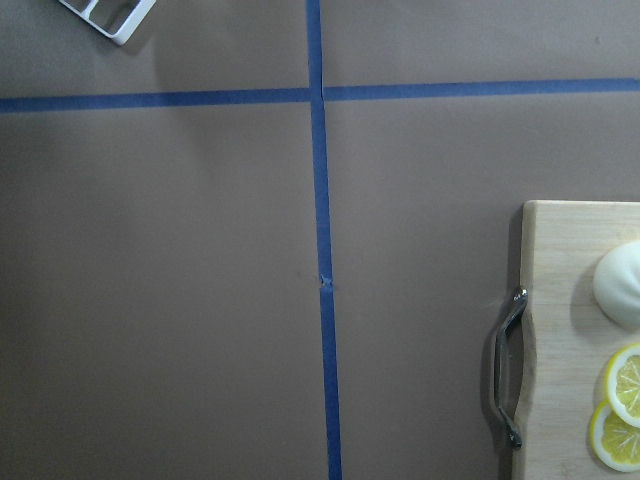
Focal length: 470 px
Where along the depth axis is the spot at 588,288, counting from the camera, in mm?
About 327 millimetres from the camera.
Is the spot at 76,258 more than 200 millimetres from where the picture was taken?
Yes
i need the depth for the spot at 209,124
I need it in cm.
It's roughly 32.5 centimetres from the lens.
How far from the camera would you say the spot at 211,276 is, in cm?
I'd estimate 33.0 centimetres.
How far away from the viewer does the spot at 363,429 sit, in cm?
Approximately 34.0 centimetres.
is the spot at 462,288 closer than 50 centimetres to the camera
Yes
